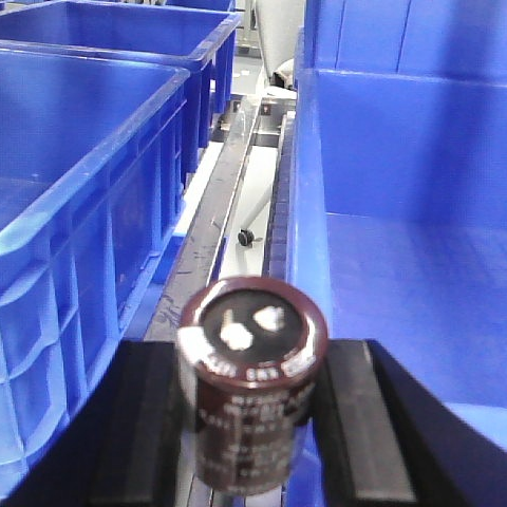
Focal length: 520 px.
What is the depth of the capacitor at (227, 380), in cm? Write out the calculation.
Real size ≈ 2.5 cm
Opposite edges: (178, 366), (309, 403)
Apparent size = sqrt((309 - 178)^2 + (403 - 366)^2) = 136 px
Distance from the camera = focal length * real size / apparent size = 520 * 2.5 / 136 = 9.6 cm
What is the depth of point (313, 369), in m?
0.095
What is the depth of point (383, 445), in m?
0.083
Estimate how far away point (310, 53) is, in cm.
55.0
